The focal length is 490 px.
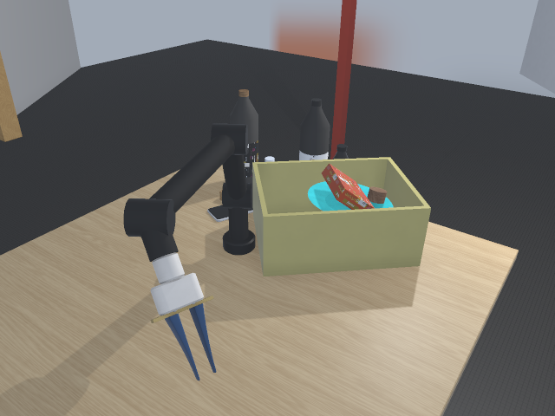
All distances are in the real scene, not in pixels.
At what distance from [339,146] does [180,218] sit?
1.670 ft

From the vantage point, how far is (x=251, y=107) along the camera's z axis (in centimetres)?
149.9

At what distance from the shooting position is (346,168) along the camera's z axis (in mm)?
1404

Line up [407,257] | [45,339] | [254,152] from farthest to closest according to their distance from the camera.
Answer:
[254,152] > [407,257] > [45,339]

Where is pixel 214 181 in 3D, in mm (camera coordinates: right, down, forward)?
(-210, -89, 1641)

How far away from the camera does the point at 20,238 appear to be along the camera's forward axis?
2.58 metres

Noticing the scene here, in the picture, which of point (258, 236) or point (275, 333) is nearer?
point (275, 333)

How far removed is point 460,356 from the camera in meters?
0.98

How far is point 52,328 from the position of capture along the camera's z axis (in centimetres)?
103.5

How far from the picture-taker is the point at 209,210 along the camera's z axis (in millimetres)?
1458

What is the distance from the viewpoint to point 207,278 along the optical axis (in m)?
1.19

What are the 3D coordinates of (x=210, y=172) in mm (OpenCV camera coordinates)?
(-129, -67, 938)

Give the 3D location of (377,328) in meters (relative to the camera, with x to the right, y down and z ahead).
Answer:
(0.215, 0.257, 1.047)

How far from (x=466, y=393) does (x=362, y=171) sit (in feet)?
3.12

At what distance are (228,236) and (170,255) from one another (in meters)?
0.48

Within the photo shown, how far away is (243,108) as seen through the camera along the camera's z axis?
1.49 meters

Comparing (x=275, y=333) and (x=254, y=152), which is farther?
(x=254, y=152)

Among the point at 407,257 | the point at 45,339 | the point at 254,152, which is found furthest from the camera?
the point at 254,152

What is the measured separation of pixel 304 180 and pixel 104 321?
656 mm

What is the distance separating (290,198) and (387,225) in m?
0.35

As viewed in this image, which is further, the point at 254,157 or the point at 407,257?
the point at 254,157

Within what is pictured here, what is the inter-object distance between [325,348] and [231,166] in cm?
43.4

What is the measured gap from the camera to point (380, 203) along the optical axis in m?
1.28
